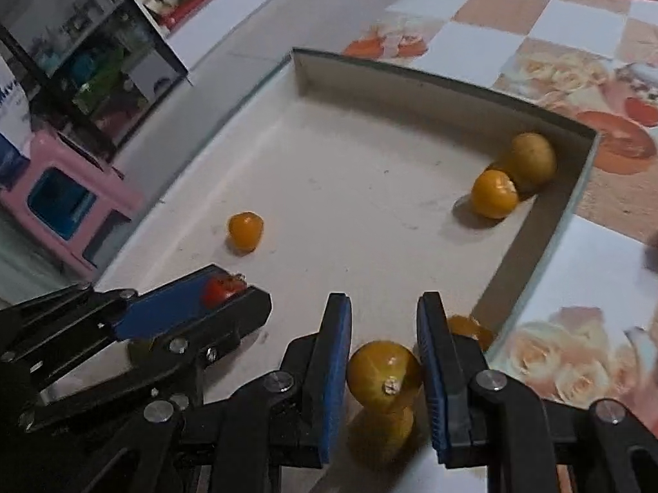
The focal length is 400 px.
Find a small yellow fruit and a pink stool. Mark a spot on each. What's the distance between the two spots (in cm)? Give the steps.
Small yellow fruit: at (493, 195), depth ≈ 16.8 cm
Pink stool: at (53, 154), depth ≈ 88.7 cm
Gap across the image ≈ 105.4 cm
Depth gap = 88.7 - 16.8 = 71.9 cm
Total distance = √(gap across the image² + depth gap²) = √(105.4² + 71.9²) = 127.6 cm
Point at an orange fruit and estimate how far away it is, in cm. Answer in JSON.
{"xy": [385, 376], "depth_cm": 10.0}
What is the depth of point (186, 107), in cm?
140.8
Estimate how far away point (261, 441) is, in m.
0.060
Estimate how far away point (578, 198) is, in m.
0.143
